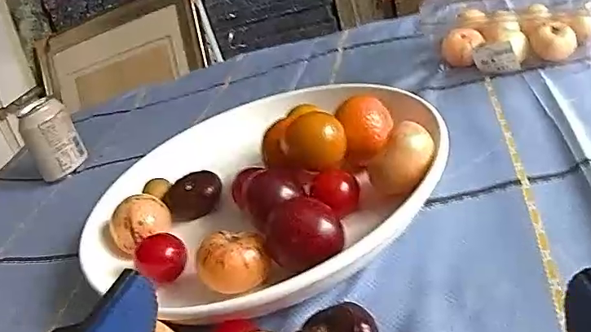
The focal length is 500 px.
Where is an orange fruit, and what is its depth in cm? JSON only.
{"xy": [315, 137], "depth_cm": 30.1}
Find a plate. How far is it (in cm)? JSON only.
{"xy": [224, 145], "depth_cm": 42.1}
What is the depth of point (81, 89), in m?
1.459
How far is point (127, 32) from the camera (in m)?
1.382
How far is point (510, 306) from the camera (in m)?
0.217
